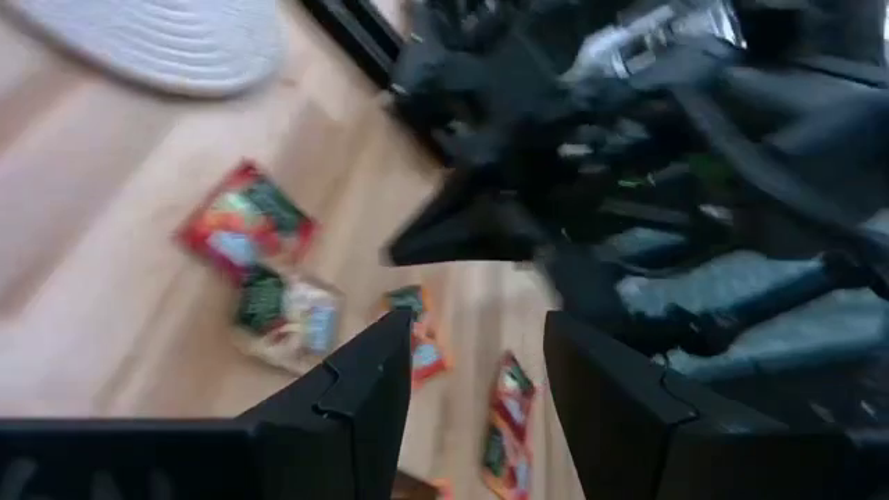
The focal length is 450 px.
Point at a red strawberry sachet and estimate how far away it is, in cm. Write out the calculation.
Location: (247, 228)
Opposite edges: (209, 195), (283, 264)
Size in pixels = sqrt((283 - 209)**2 + (264 - 195)**2) = 101 px
Actual size ~ 6.0 cm
Depth = focal length * actual size / size in pixels = 450 * 6.0 / 101 = 26.7 cm
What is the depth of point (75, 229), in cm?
20.8
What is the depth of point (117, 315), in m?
0.210
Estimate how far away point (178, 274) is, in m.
0.239
